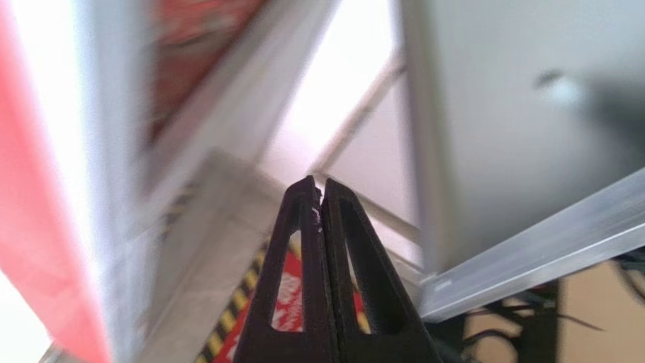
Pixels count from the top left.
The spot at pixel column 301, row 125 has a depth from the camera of 43.9 in.
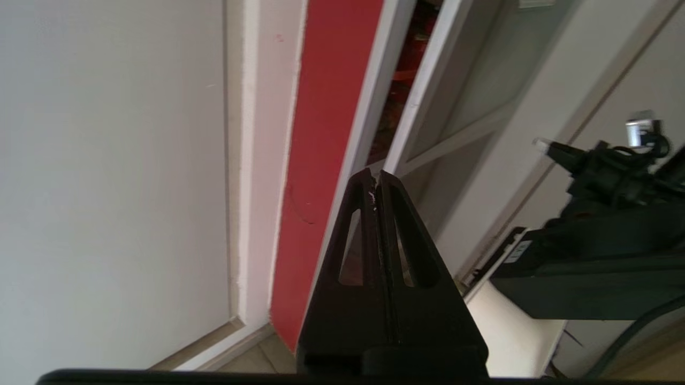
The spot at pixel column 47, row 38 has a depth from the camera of 15.2 in.
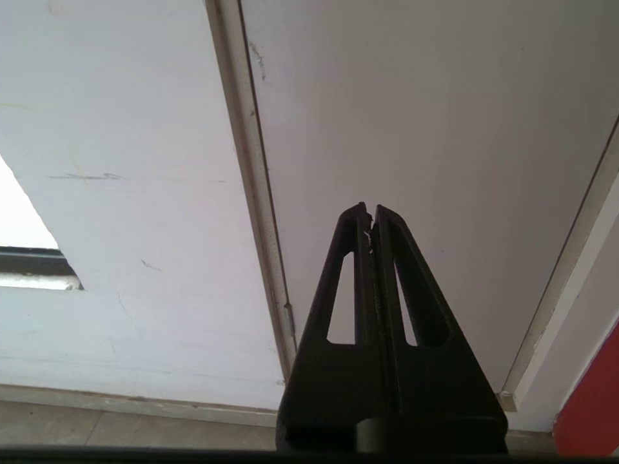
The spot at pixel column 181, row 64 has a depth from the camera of 21.7 in.
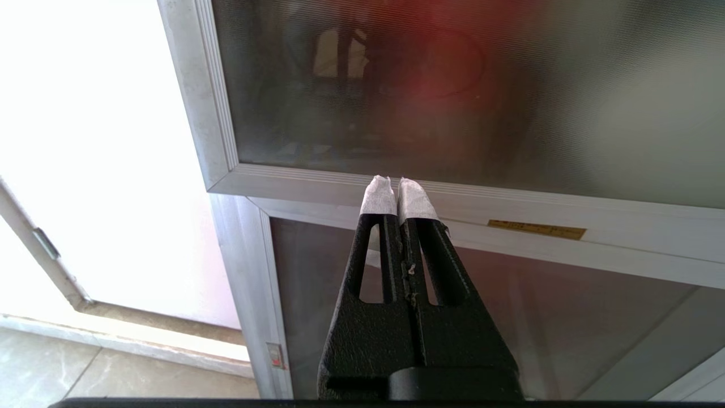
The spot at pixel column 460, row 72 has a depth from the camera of 10.8 in.
